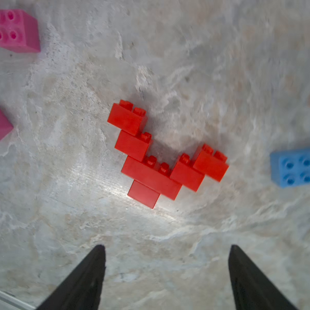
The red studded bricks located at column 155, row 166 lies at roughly 19.2 cm from the camera.
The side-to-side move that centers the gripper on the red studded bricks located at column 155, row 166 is 1.8 cm to the left.
